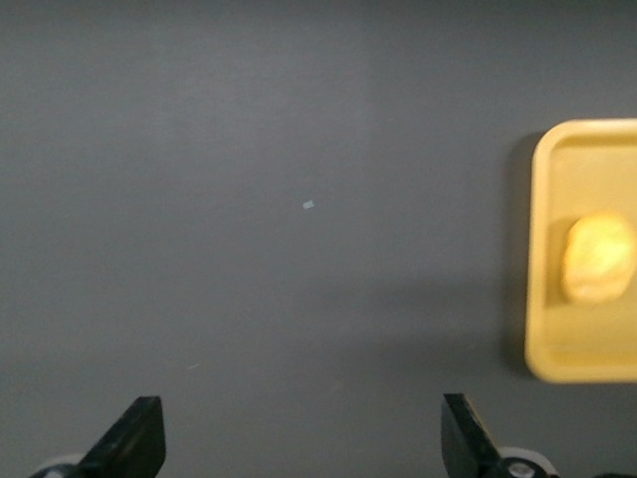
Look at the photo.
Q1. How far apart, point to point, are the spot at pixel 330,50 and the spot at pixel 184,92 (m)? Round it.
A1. Best guess: 0.15 meters.

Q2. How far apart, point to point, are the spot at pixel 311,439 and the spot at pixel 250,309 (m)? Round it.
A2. Best guess: 0.16 meters.

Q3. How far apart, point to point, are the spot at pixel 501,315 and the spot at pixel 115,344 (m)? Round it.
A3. Best guess: 0.42 meters.

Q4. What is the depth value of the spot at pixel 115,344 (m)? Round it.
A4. It's roughly 0.53 meters from the lens.

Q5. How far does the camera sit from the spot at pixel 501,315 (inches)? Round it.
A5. I'd say 20 inches.

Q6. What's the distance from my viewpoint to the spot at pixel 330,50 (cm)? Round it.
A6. Roughly 48 centimeters from the viewpoint.

